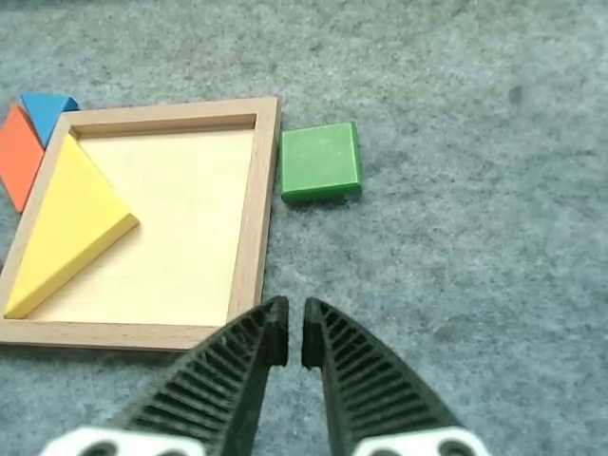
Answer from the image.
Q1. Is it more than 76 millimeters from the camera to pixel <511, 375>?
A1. yep

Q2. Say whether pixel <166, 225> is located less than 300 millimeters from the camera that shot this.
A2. yep

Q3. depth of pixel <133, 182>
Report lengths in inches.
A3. about 8.2 inches

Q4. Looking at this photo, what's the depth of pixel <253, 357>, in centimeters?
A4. about 10.0 centimeters

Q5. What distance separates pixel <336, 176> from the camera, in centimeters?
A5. about 18.2 centimeters

